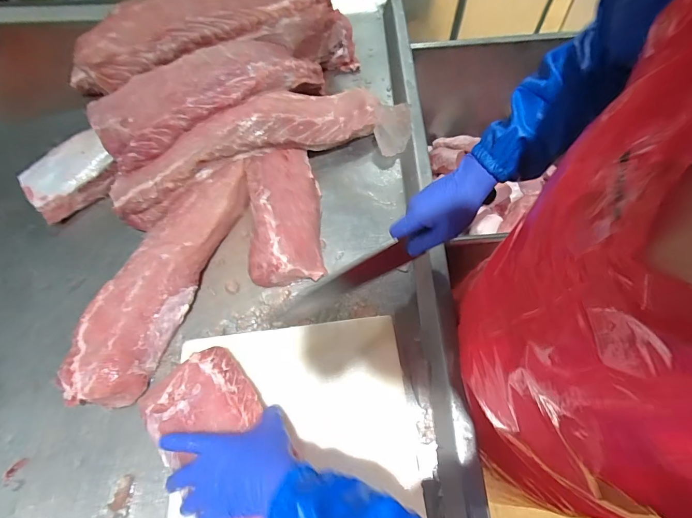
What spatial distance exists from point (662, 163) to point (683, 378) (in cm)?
10.0

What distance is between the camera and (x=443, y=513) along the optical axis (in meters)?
0.46

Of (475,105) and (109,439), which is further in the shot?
(475,105)

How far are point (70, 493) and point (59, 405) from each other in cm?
11.3

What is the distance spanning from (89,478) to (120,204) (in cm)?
39.9

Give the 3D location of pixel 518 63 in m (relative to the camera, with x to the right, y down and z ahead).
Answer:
(0.577, -0.652, 1.215)

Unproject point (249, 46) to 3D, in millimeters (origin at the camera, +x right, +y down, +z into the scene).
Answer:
(-167, -369, 638)

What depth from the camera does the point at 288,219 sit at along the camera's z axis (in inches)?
22.92

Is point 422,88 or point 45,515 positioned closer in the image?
point 45,515

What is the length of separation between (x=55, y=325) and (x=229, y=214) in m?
0.30

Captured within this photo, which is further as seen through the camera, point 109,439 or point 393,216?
point 393,216

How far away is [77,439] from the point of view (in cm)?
49.9

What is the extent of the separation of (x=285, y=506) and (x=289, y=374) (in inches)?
7.83

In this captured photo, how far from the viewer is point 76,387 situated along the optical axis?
48.5 cm

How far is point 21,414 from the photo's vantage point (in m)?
0.51

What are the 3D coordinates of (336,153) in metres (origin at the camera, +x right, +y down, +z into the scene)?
(-0.018, -0.203, 0.705)

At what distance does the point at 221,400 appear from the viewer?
45.0 cm

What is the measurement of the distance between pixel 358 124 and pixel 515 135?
0.33 metres

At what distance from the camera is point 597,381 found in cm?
20.6

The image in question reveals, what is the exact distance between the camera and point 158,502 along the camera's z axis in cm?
46.6

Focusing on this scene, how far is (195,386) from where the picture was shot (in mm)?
457

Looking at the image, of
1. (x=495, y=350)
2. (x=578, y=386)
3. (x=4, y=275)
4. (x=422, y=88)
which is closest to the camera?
(x=578, y=386)

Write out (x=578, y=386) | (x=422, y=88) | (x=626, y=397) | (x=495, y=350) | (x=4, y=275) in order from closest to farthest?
(x=626, y=397) → (x=578, y=386) → (x=495, y=350) → (x=4, y=275) → (x=422, y=88)
